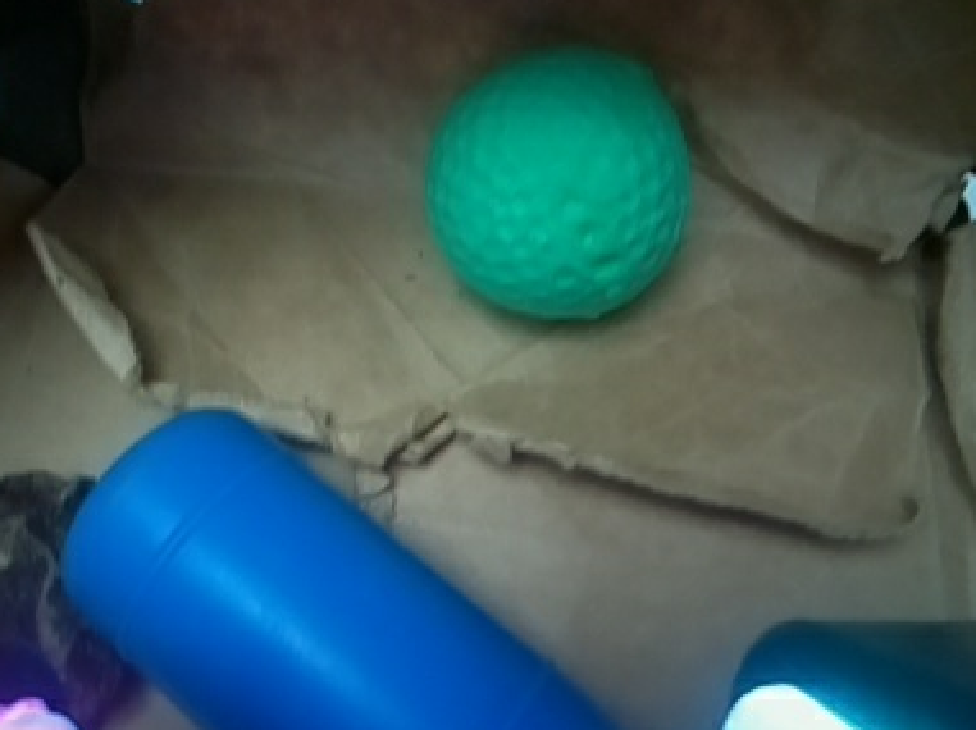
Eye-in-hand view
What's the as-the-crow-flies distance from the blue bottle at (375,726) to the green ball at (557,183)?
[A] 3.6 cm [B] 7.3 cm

[B] 7.3 cm

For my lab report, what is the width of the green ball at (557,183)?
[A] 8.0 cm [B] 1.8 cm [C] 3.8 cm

[C] 3.8 cm

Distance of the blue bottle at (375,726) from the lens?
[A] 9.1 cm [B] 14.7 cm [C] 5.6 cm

[A] 9.1 cm

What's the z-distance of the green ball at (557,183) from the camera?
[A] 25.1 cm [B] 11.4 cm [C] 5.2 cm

[B] 11.4 cm

